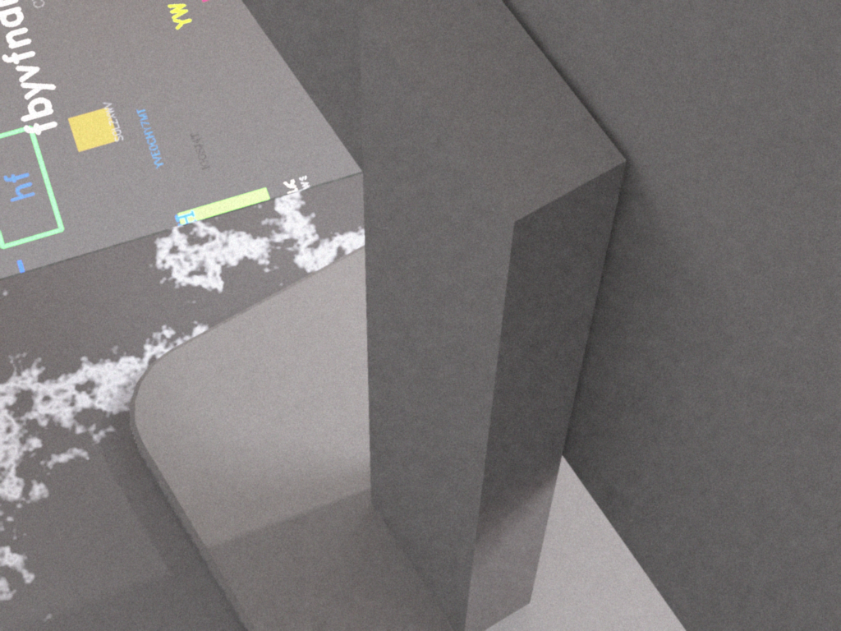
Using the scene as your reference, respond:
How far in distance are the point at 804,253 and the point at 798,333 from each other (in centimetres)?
2.2

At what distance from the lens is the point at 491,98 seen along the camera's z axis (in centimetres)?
35.9

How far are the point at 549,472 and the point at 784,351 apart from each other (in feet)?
0.53

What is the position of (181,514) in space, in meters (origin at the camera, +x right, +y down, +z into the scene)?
(-0.077, 0.064, 0.608)

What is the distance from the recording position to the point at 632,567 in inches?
23.65

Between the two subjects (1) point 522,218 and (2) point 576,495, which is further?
(2) point 576,495

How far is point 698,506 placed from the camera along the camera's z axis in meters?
0.42

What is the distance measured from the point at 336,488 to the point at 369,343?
122mm

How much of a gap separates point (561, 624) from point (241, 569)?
102mm

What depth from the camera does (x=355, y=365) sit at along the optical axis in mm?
631

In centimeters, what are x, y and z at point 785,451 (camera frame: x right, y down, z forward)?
(6.9, 2.6, 35.8)

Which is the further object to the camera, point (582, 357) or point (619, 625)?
point (619, 625)

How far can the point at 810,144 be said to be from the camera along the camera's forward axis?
290 millimetres

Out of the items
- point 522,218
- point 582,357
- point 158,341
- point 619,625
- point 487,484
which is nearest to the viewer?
point 522,218

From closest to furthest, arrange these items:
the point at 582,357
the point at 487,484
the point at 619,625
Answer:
the point at 582,357 → the point at 487,484 → the point at 619,625

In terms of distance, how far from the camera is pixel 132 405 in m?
0.62

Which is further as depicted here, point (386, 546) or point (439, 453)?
point (386, 546)

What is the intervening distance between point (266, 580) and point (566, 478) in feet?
0.34

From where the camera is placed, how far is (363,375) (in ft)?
2.06

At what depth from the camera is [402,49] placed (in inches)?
14.30

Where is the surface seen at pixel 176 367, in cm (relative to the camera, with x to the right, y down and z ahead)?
(-8.1, 1.7, 62.9)

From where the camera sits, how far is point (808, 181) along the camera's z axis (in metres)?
0.30

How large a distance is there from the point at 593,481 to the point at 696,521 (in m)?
0.06
